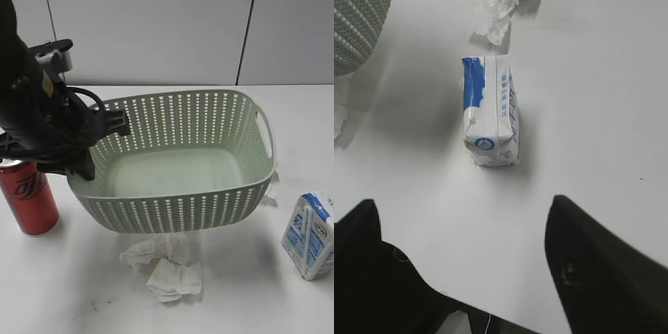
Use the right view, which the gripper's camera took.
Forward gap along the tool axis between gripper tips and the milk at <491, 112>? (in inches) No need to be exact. 5 inches.
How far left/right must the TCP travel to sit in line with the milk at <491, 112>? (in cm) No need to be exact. Right by 2 centimetres.
